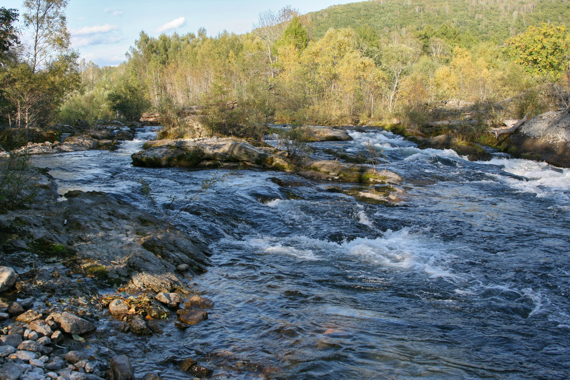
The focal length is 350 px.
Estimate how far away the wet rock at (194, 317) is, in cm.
401.2
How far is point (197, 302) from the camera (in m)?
4.328
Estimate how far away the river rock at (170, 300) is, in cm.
422.7
